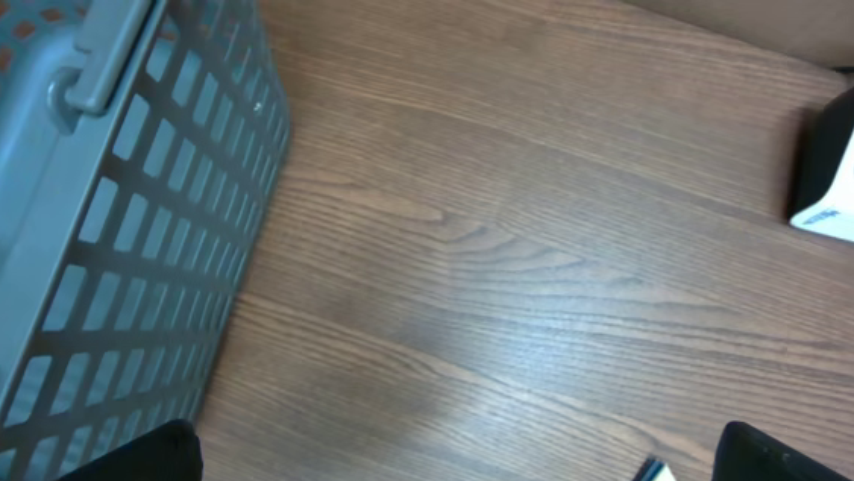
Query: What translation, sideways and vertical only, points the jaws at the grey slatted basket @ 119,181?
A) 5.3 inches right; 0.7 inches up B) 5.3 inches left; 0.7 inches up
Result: B
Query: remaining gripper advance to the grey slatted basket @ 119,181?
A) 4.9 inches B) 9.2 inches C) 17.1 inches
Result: A
